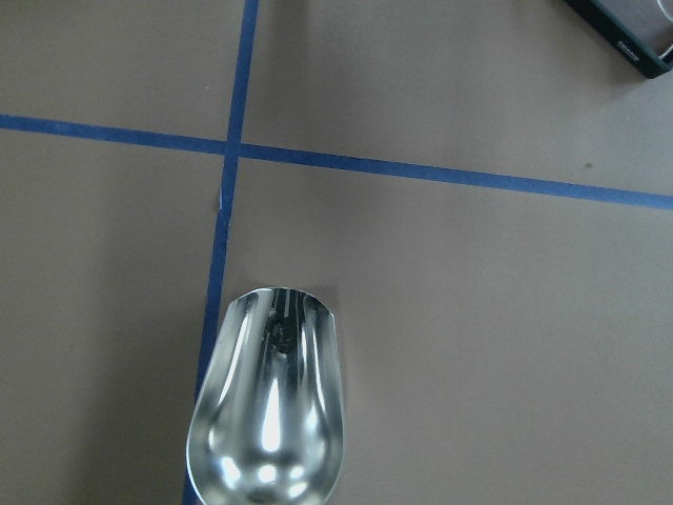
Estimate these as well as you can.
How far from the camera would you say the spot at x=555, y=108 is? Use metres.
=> Roughly 0.358 metres.
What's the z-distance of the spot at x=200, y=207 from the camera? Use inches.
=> Around 13.6 inches.
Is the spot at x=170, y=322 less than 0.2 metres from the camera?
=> No
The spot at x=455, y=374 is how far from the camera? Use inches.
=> It's 13.6 inches away.
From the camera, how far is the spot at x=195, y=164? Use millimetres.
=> Estimated at 346 millimetres.
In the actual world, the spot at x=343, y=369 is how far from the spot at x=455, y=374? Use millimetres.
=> Estimated: 80 millimetres.
